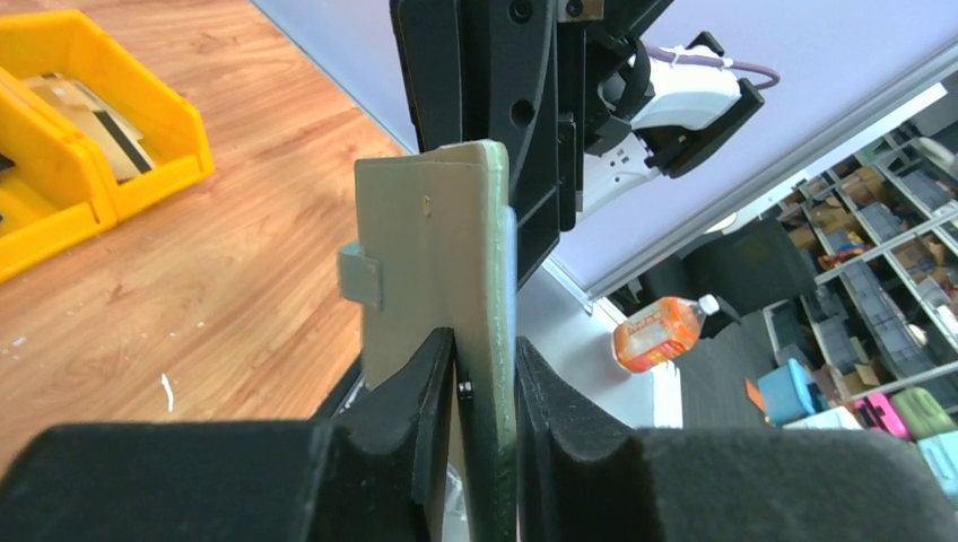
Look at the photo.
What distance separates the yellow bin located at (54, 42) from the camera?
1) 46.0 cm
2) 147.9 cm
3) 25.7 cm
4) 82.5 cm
1
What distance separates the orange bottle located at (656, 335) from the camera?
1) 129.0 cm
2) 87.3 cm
2
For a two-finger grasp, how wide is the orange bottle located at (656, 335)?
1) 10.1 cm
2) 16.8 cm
1
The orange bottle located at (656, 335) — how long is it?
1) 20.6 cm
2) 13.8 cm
1
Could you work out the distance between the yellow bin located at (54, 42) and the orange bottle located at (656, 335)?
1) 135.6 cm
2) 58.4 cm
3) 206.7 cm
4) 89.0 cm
4
